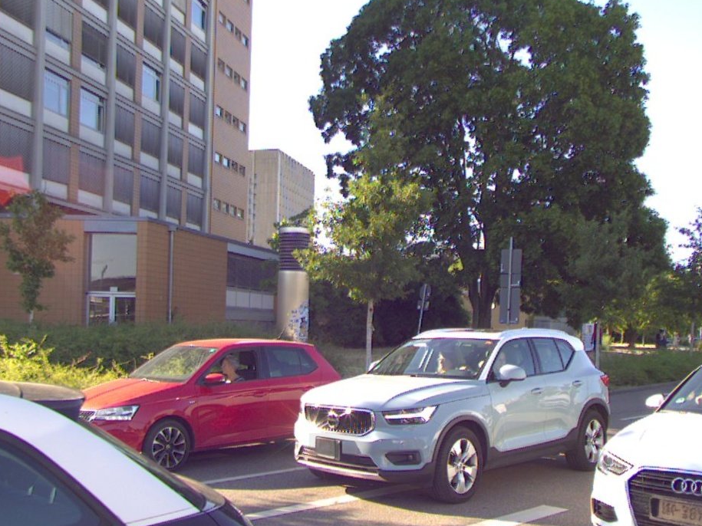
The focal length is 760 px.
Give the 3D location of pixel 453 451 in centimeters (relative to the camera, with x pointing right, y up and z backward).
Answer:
(94, -167, -700)

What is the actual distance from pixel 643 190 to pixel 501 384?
29842 mm

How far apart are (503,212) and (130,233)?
17006 millimetres

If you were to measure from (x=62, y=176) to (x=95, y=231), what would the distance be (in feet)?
50.0

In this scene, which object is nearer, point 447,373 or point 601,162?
point 447,373

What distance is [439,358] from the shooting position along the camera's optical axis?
364 inches

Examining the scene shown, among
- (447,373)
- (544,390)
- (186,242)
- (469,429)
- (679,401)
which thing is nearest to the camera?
(679,401)

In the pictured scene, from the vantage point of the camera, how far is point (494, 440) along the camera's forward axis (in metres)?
7.36

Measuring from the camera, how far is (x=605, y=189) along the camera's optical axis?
36.4 meters

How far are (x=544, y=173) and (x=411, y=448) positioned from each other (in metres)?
28.6

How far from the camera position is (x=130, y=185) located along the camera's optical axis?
48598 millimetres

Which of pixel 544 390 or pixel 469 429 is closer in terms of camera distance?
pixel 469 429

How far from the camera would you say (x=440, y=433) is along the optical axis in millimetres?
6875

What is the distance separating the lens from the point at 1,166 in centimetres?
3700

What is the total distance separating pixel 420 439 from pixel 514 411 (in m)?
1.42

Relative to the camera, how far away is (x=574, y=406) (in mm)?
8669

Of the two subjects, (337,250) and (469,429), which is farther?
(337,250)

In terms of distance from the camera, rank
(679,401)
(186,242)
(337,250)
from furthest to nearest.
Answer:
(186,242) → (337,250) → (679,401)

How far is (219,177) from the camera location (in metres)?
61.3

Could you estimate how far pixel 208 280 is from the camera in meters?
31.2

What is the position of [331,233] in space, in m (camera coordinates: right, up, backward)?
(-0.40, 0.56, -15.26)

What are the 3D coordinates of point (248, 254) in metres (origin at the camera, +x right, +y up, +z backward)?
(-4.78, 0.33, -35.42)

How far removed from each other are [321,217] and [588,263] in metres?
11.0
